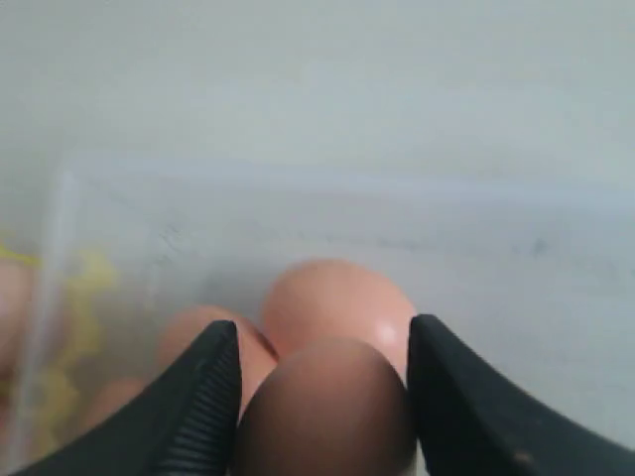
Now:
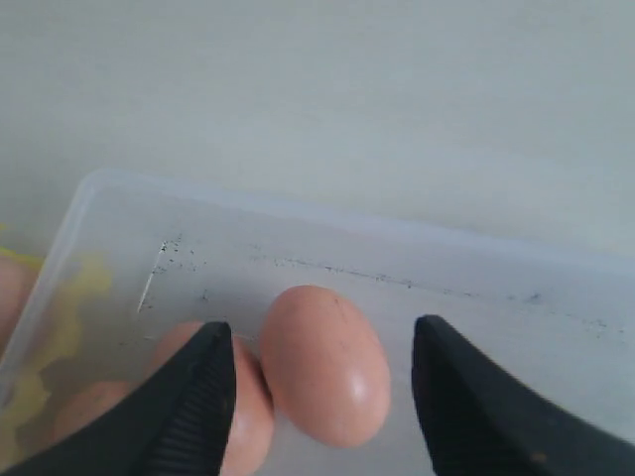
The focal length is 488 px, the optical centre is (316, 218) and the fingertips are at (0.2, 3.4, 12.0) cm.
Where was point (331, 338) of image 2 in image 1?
[337, 313]
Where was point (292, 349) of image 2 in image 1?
[296, 327]
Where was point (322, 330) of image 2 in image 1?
[327, 304]
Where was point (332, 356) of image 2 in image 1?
[339, 331]
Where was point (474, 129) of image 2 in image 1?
[474, 60]
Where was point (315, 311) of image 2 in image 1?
[316, 284]
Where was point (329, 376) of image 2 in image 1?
[337, 351]
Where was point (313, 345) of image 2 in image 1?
[318, 320]
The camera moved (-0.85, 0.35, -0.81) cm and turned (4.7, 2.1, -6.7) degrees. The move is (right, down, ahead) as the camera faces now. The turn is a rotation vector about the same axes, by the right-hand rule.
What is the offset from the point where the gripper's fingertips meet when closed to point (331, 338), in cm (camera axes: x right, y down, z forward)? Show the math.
Match in image 1: (337, 313)
Lens distortion: small
With the camera's turn undone = (337, 313) rotated by (-4.7, -2.1, 6.7) degrees = (306, 356)
Disparity in x = 306 − 331 = -25 px
Pixels from centre = 306 − 316 = -10 px
Depth = (focal length × move right − pixels from centre × move ahead) / disparity = (488 × (-0.85) − (-10) × (-0.81)) / (-25) = (-414.8 − 8.1) / (-25) = -422.9 / (-25) = 16.9 cm
Right of the camera = (x − centre x) × depth / focal length = (331 − 316) × 16.9 / 488 = 0.5 cm
Down from the camera = (y − centre y) × depth / focal length = (338 − 218) × 16.9 / 488 = 4.2 cm
From the fingertips = (right, down, depth) − fingertips = (0.5, 4.2, 16.9) − (0.2, 3.4, 12.0) = (0.3, 0.8, 4.9) cm
Is that point where the fingertips would close? no
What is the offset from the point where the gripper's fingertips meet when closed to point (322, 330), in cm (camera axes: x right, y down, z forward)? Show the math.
Match in image 1: (327, 304)
Lens distortion: small
With the camera's turn undone = (327, 304) rotated by (-4.7, -2.1, 6.7) degrees = (297, 346)
Disparity in x = 297 − 322 = -25 px
Pixels from centre = 297 − 316 = -19 px
Depth = (focal length × move right − pixels from centre × move ahead) / disparity = (488 × (-0.85) − (-19) × (-0.81)) / (-25) = (-414.8 − 15.39) / (-25) = -430.19 / (-25) = 17.2 cm
Right of the camera = (x − centre x) × depth / focal length = (322 − 316) × 17.2 / 488 = 0.2 cm
Down from the camera = (y − centre y) × depth / focal length = (330 − 218) × 17.2 / 488 = 3.9 cm
From the fingertips = (right, down, depth) − fingertips = (0.2, 3.9, 17.2) − (0.2, 3.4, 12.0) = (0.0, 0.5, 5.2) cm
Is that point where the fingertips would close? no
